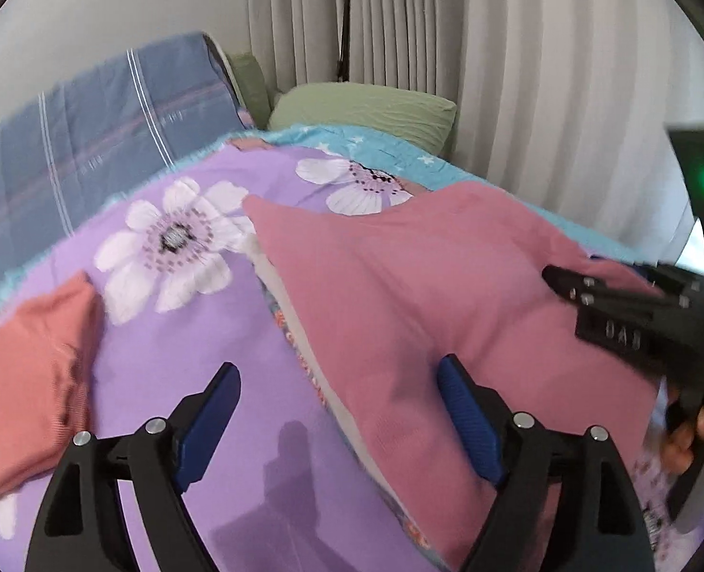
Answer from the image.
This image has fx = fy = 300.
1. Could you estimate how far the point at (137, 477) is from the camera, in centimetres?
4.1
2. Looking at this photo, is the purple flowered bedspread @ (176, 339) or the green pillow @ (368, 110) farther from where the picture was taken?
green pillow
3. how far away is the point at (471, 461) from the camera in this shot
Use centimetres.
7.2
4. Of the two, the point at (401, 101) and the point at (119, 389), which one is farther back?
point at (401, 101)
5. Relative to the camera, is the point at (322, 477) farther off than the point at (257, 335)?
No
